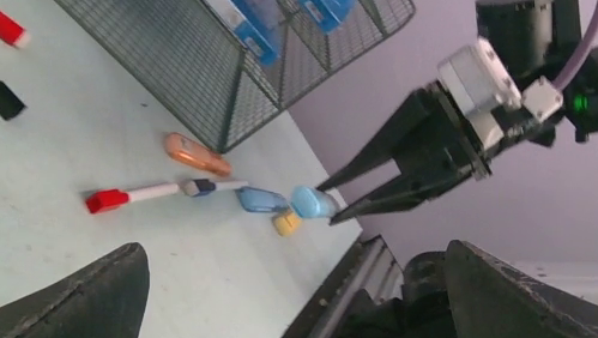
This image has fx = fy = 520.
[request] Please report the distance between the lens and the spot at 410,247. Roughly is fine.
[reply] 86 centimeters.
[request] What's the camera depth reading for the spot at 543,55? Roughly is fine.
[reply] About 39 centimeters.
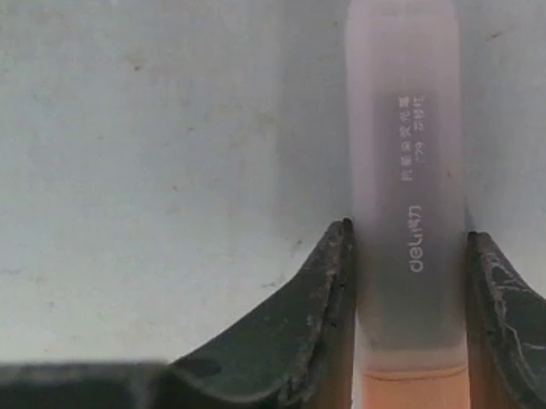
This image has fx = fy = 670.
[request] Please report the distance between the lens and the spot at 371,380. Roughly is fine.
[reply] 15 centimeters.
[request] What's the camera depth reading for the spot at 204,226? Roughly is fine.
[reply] About 16 centimeters.
